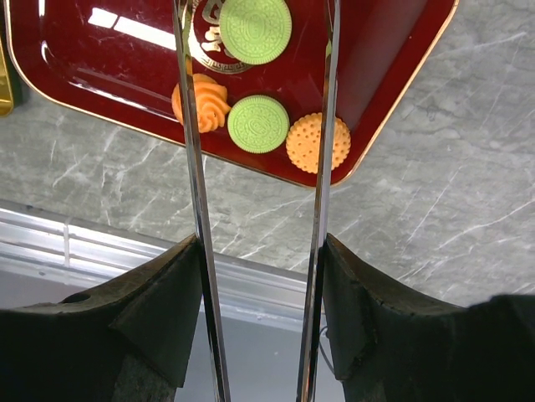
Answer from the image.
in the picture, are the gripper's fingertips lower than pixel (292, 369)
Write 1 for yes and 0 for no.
0
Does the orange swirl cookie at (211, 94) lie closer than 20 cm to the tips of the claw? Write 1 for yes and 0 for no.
1
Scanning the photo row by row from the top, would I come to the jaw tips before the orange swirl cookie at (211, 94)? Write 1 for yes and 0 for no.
0
